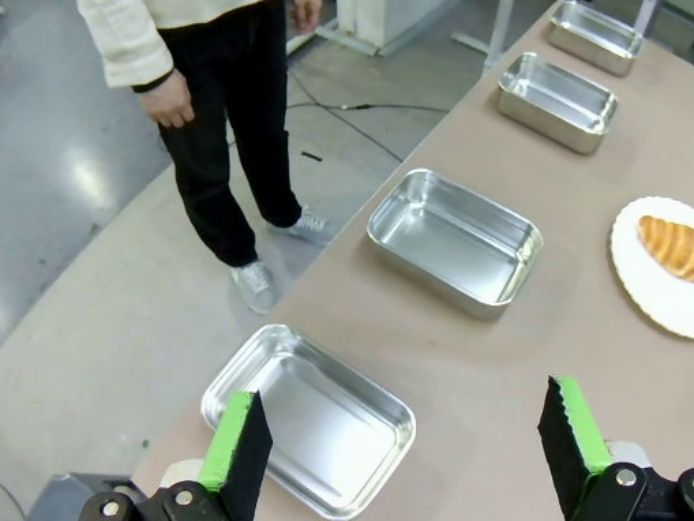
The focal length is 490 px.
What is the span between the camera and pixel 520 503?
440 millimetres

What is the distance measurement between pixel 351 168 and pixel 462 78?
76.5 centimetres

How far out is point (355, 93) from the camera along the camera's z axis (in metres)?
2.093

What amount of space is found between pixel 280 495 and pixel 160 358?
46.49 inches

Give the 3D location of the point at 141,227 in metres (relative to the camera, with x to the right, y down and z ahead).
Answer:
(-0.781, -0.127, 1.766)

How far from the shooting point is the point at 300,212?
161.7 centimetres

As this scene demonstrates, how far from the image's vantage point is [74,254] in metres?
1.711

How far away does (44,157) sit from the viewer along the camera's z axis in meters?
1.985

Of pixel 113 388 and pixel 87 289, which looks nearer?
pixel 113 388

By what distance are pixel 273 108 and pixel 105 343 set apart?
973 millimetres

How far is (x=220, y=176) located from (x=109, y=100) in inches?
55.63

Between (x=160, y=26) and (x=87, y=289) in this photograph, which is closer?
(x=160, y=26)

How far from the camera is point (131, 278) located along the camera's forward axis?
1652mm

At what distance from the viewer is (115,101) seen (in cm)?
214.9

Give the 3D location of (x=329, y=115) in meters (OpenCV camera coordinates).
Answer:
(-0.077, -0.610, 2.023)

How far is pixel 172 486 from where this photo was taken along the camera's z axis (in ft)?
0.331

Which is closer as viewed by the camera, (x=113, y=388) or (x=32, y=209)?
(x=113, y=388)

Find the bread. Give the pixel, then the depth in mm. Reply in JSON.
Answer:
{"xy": [678, 246], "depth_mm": 553}
